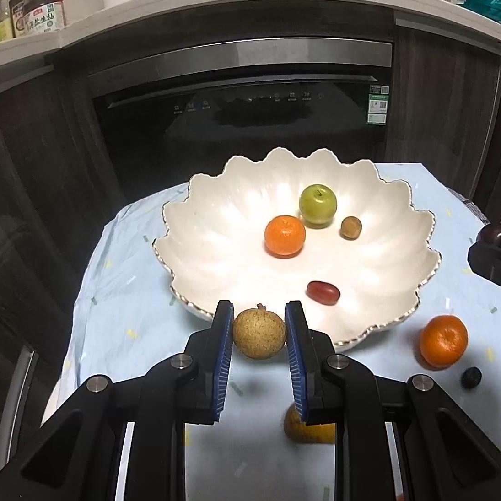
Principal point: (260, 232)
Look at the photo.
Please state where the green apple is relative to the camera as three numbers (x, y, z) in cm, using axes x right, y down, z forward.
(6.7, -3.9, 32.0)
